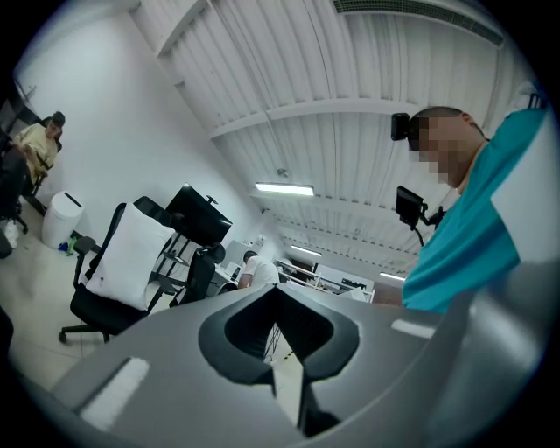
<question>In terms of distance to the camera, which is greater: point (269, 104) or point (323, 269)? Answer in a sentence.</question>
<answer>Point (323, 269) is the more distant one.</answer>
<question>Please tell me the depth of point (247, 222) as seen from the camera. Tell me briefly.</question>
<answer>3.58 meters or so.</answer>
<question>Guess how far point (262, 167) is from the lens. Answer in a sentence.</question>
<answer>That's 2.56 meters.</answer>
<question>Which one is deeper in the image, point (375, 181) or point (354, 223)? Tell me briefly.</question>
<answer>Looks like point (354, 223).</answer>
